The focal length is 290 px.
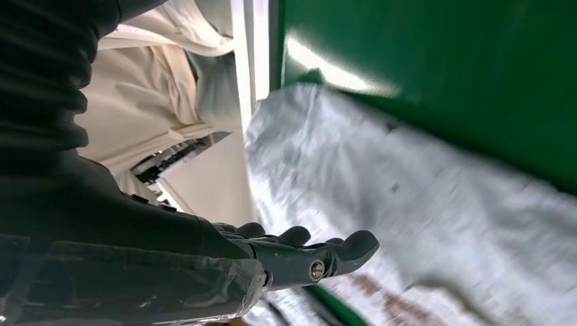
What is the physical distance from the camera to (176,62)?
796mm

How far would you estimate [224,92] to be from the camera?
0.892 metres

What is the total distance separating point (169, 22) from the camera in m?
0.703

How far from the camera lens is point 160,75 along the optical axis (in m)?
0.806

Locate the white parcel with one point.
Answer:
(408,225)

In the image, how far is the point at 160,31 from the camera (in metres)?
0.701

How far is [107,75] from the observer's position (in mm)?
734
